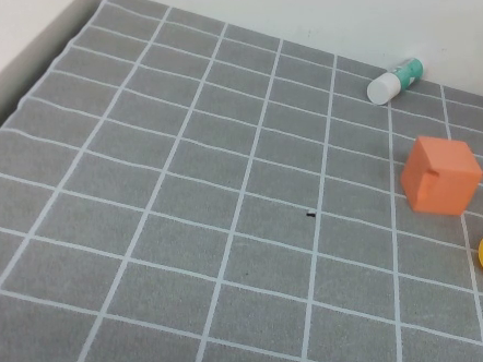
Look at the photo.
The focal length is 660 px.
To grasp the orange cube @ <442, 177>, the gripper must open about 54 millimeters.
